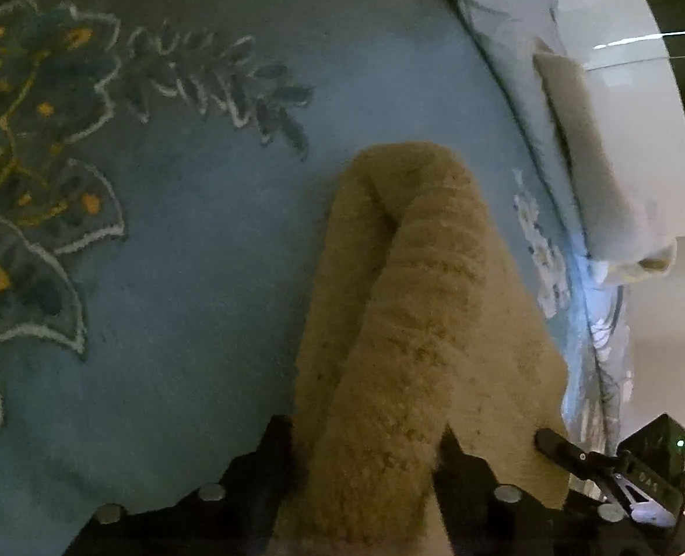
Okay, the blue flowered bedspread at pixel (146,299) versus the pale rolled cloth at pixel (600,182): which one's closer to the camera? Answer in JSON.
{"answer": "blue flowered bedspread"}

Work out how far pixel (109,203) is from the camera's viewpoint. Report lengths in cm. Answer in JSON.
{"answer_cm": 9.6}

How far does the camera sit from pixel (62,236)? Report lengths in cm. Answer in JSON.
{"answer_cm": 8.3}

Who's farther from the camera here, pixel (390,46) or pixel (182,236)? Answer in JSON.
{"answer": "pixel (390,46)"}

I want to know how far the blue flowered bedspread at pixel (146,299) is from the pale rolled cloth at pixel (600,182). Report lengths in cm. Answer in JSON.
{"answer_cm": 54.9}

